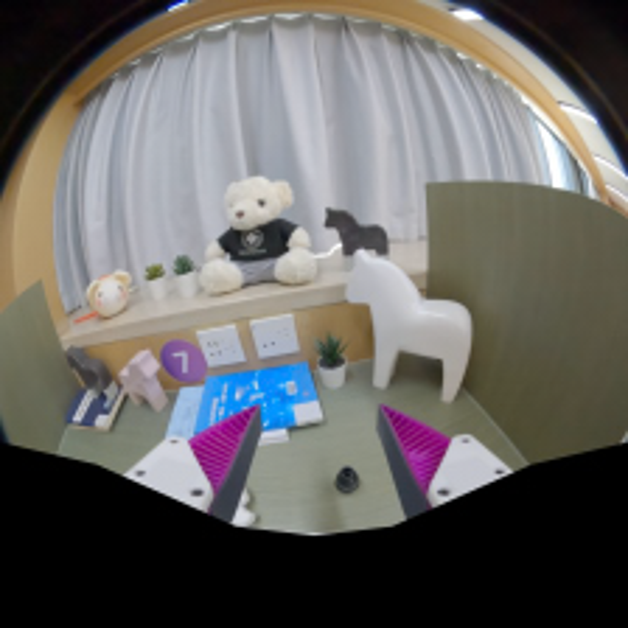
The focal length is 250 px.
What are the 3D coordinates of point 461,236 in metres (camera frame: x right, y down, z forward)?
(0.259, -0.135, 0.362)

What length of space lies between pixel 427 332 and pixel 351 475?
24.6cm

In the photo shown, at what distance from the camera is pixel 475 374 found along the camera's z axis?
377mm

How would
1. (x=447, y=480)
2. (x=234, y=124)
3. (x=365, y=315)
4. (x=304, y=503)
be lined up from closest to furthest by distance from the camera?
(x=447, y=480), (x=304, y=503), (x=365, y=315), (x=234, y=124)

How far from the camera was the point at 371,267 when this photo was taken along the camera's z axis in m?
0.40

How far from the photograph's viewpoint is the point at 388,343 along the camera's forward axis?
0.42 metres

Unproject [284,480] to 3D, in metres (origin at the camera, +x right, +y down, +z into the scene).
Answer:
(-0.045, 0.253, 0.305)

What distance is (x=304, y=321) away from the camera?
0.50 m

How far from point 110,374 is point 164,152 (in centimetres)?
83.5

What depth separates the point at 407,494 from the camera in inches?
3.01

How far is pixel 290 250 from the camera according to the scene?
1.612 feet

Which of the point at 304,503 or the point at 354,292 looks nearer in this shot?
the point at 304,503

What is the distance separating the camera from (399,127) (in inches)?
29.27

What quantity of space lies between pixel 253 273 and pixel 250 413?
16.32 inches

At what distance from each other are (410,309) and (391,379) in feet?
0.60

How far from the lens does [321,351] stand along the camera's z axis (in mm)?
479

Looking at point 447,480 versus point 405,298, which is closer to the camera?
point 447,480

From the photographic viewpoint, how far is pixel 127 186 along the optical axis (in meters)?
0.55

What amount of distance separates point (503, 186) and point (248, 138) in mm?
834

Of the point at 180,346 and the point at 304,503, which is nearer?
the point at 304,503

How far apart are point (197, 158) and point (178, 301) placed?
0.53m

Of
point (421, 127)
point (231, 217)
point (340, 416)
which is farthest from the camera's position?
point (421, 127)

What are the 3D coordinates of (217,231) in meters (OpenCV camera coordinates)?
(-0.334, -0.281, 0.764)
